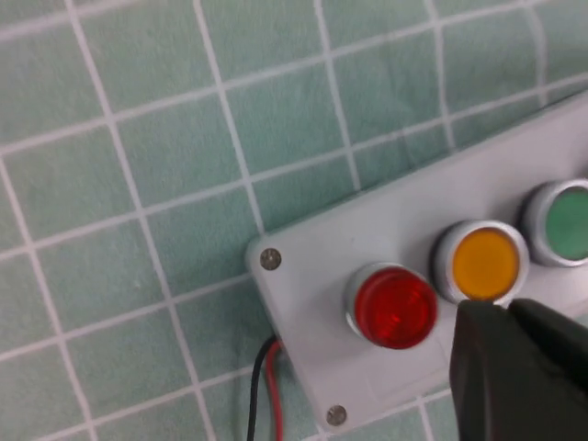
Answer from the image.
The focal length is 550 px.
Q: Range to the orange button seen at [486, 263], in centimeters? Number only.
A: 17.9
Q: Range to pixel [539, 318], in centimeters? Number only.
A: 10.5
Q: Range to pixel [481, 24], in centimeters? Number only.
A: 25.0
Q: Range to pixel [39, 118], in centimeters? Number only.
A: 23.0
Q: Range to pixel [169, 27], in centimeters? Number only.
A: 23.2
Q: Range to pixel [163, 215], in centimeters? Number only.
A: 24.0
